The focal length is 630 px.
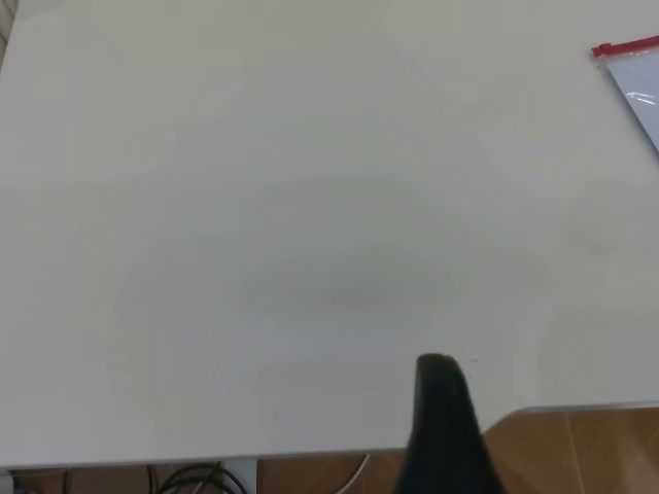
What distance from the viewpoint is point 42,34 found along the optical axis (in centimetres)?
62.0

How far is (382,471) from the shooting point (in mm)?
1142

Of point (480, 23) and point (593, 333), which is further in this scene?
point (480, 23)

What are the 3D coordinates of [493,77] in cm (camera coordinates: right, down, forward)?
(14.5, -16.4, 58.5)

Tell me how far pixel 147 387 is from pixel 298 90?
29.6cm

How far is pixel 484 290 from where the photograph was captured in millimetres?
491

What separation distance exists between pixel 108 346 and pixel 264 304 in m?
0.12

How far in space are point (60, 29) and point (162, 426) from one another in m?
0.41

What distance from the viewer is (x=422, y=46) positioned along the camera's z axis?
1.982ft

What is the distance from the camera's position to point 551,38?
1.986ft

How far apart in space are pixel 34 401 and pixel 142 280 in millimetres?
114

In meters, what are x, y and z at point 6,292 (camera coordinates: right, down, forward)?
(-0.256, 0.030, 0.494)

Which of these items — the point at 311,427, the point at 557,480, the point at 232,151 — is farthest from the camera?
the point at 557,480

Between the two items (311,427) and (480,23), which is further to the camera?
(480,23)

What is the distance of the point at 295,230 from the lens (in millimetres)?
516

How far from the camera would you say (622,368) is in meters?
0.46

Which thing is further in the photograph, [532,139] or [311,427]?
[532,139]

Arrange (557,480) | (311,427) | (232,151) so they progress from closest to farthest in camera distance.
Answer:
1. (311,427)
2. (232,151)
3. (557,480)

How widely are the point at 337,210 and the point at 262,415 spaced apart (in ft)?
0.58

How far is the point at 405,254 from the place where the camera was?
1.657ft

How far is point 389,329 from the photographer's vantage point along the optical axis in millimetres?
476

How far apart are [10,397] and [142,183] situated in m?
0.20

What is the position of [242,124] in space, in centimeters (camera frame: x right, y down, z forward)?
(-8.4, -11.7, 56.7)
